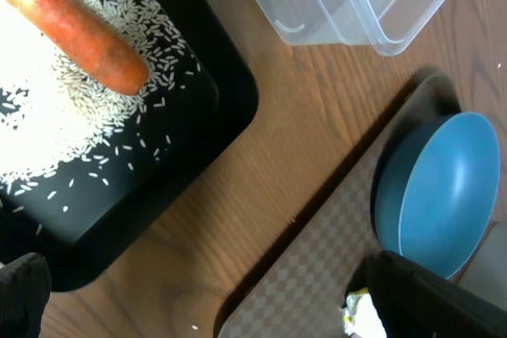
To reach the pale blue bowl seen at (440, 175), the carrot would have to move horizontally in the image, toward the right.
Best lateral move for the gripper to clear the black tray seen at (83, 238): right.
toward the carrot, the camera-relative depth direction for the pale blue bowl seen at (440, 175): closer
